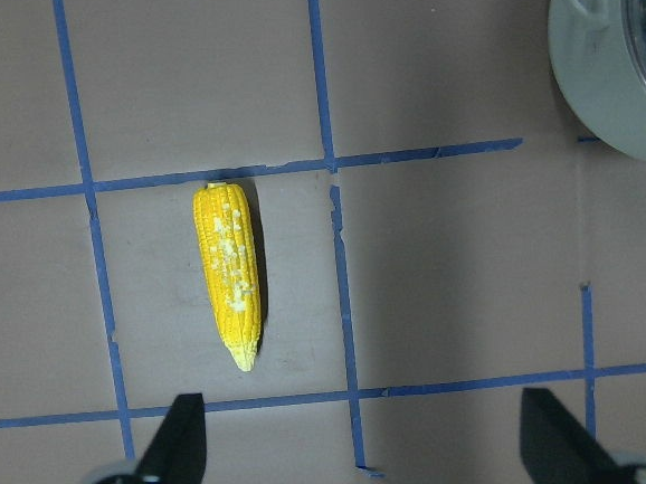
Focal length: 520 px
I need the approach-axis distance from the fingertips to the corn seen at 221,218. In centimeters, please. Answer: Estimated 30.4 cm.
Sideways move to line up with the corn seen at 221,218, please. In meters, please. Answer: Around 0.101 m to the left.
